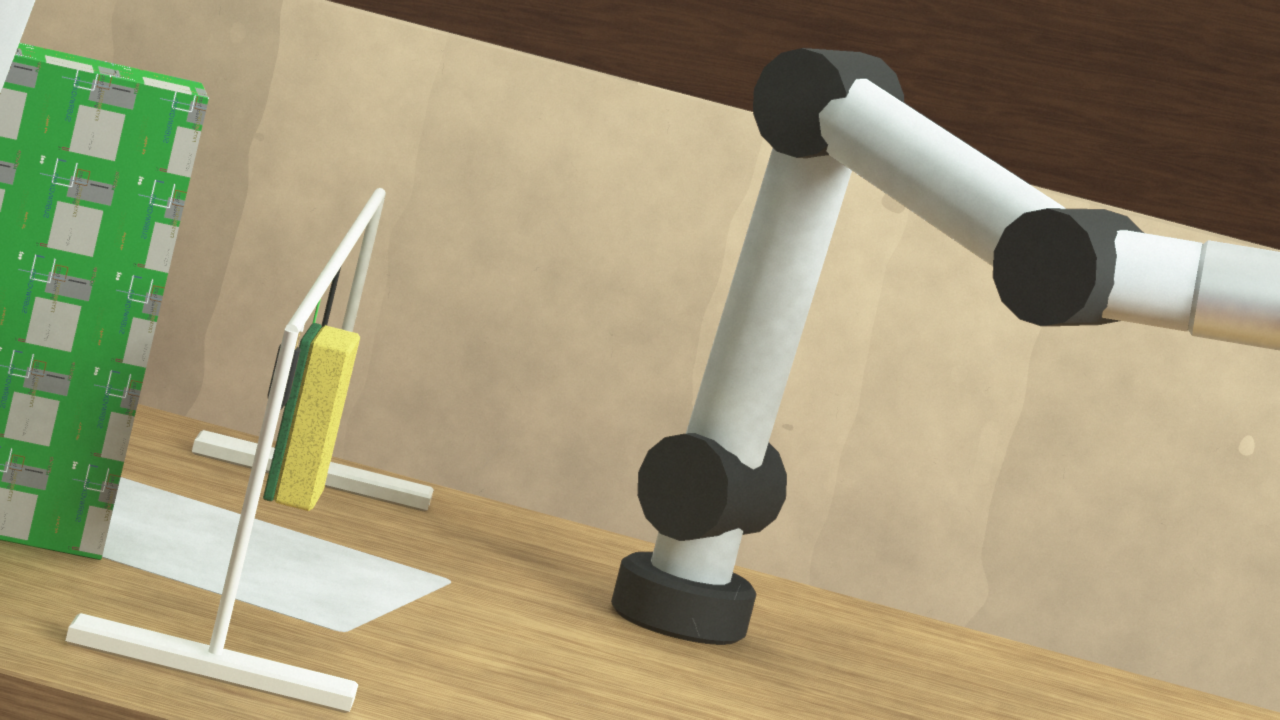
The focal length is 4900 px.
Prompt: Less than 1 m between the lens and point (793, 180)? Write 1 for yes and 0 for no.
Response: 0

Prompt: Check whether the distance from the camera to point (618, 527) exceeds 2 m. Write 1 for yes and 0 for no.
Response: 1

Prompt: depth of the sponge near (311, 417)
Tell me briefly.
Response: Estimated at 2.79 m.

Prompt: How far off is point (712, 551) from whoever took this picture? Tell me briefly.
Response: 3.06 m from the camera.

